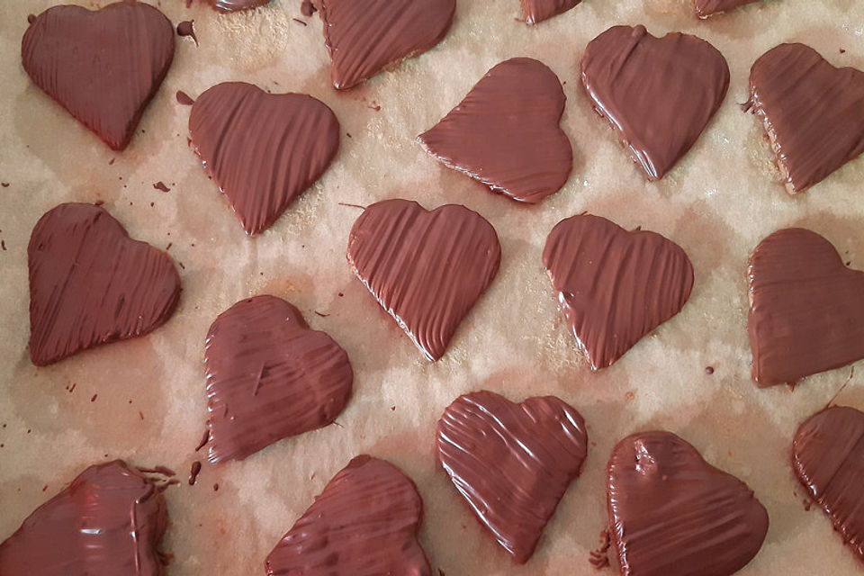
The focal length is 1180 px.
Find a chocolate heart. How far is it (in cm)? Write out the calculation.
Position in the image: (512, 461)
Edge pixels: (490, 392), (530, 556)
Size in the image = sqrt((530 - 490)**2 + (556 - 392)**2) = 169 px
Physical size ~ 5.4 cm
Depth = focal length * physical size / size in the image = 1180 * 5.4 / 169 = 37.7 cm
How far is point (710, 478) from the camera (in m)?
0.377
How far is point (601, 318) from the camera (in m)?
0.392
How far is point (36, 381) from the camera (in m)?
0.390
